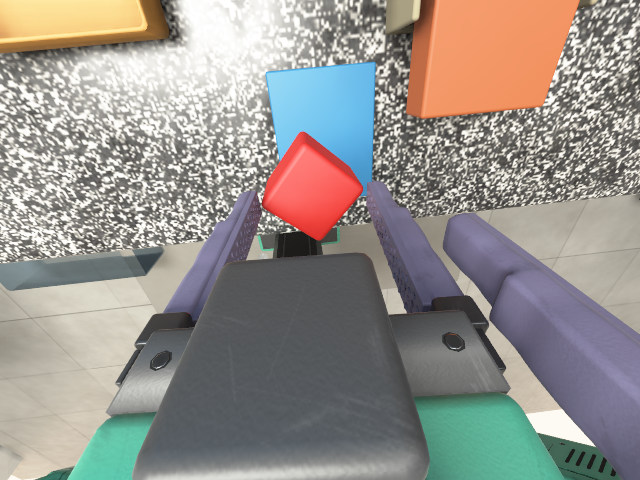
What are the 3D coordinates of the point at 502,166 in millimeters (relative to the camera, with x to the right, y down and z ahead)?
(297, -120, 410)

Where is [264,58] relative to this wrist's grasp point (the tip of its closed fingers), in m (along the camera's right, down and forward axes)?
(-0.064, -0.196, 0.144)

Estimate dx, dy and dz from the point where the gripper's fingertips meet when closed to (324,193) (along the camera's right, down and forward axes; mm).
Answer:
(8, -2, -7)

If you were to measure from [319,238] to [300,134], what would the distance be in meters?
0.073

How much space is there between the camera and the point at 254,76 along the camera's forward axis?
319 mm

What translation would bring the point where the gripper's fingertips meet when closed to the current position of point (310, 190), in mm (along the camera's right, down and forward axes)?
(-1, -3, -8)

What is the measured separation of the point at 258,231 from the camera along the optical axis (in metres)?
0.438

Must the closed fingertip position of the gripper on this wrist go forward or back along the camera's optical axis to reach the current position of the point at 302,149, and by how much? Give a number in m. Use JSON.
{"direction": "back", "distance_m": 0.021}

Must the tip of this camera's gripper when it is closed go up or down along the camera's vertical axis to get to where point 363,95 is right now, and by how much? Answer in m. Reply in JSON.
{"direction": "up", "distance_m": 0.164}

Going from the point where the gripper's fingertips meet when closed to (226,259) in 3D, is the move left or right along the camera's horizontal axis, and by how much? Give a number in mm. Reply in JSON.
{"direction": "left", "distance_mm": 35}

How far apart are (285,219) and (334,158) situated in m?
0.055

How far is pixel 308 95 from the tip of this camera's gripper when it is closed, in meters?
0.228

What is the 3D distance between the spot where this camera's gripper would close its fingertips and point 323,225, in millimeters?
20

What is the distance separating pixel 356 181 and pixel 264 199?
60 millimetres

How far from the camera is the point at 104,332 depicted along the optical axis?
5.870ft

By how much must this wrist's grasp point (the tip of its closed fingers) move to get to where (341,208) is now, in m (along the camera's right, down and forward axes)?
(0.019, 0.007, 0.000)

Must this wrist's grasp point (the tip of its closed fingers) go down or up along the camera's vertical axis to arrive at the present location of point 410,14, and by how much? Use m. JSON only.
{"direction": "up", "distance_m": 0.184}

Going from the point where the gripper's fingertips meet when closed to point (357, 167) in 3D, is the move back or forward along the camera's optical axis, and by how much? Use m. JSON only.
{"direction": "forward", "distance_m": 0.217}

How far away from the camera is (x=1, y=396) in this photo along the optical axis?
208.5 cm

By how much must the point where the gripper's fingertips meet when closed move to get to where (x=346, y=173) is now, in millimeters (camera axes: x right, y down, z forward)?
(21, -14, -9)
